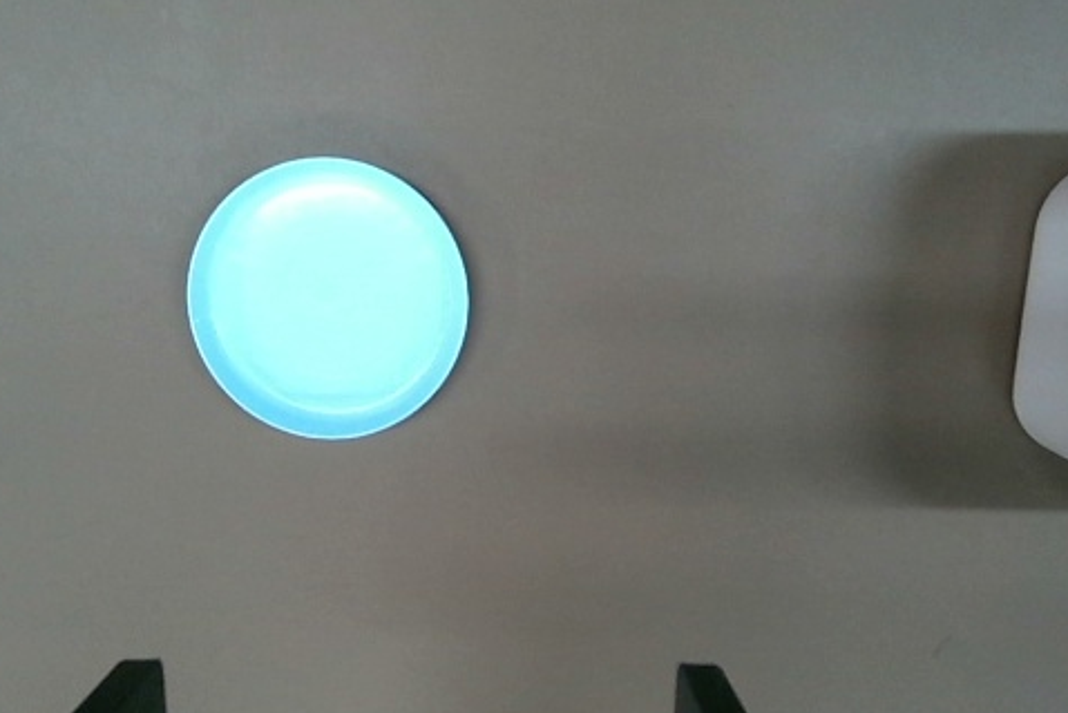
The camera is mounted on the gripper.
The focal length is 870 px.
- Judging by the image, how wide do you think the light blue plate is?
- 186 mm
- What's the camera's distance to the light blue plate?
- 580 mm
